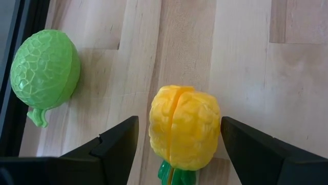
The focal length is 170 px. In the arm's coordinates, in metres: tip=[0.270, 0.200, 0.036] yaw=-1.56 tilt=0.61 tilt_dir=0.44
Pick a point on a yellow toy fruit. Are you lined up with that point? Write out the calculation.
Yellow toy fruit: at (184, 127)
Spot straight below the gripper: (180, 122)
Offset right in the image: about 0.005 m
Offset up in the image: about -0.003 m
Image right, in the arm's axes = (cos(yaw), sin(yaw)) = (cos(-1.56), sin(-1.56)) = (0.011, -1.000)
Image up, in the arm's axes = (-sin(yaw), cos(yaw)) = (1.000, 0.011)
Move = offset right * image right + offset up * image up = 0.005 * (0.011, -1.000) + (-0.003) * (1.000, 0.011) = (-0.003, -0.005) m
Target = tip + move = (0.270, 0.200) + (-0.003, -0.005) = (0.267, 0.195) m
Length of the move = sqrt((-0.003)^2 + (-0.005)^2) = 0.006 m
Lined up (within 0.02 m)? 0.006 < 0.02, so yes
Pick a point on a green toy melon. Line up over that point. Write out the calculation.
Green toy melon: at (45, 69)
Spot straight below the gripper: (180, 122)
Offset right in the image: about -0.102 m
Offset up in the image: about 0.041 m
Image right, in the arm's axes = (cos(yaw), sin(yaw)) = (cos(-1.56), sin(-1.56)) = (0.011, -1.000)
Image up, in the arm's axes = (-sin(yaw), cos(yaw)) = (1.000, 0.011)
Move = offset right * image right + offset up * image up = -0.102 * (0.011, -1.000) + 0.041 * (1.000, 0.011) = (0.040, 0.102) m
Target = tip + move = (0.270, 0.200) + (0.040, 0.102) = (0.310, 0.302) m
Length of the move = sqrt(0.040^2 + 0.102^2) = 0.110 m
Already lined up (within 0.02 m)? 0.110 >= 0.02, so no
